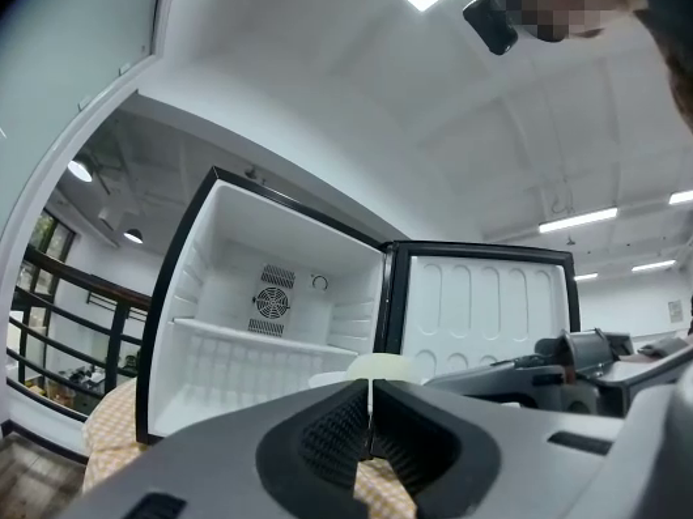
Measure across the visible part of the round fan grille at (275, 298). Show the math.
Physical span ~ 8.1 cm
Opposite edges: (261, 313), (283, 291)
Span in the image = sqrt((283 - 261)**2 + (313 - 291)**2) = 31 px
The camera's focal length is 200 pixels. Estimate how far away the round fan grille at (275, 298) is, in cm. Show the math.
Distance from the camera = focal length * physical span / span in the image = 200 * 8.1 / 31 = 52.3 cm
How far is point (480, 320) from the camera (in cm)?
34.5
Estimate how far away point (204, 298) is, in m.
0.38
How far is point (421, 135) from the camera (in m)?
2.25
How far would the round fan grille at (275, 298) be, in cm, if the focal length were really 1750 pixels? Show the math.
Distance from the camera = focal length * physical span / span in the image = 1750 * 8.1 / 31 = 457.3 cm
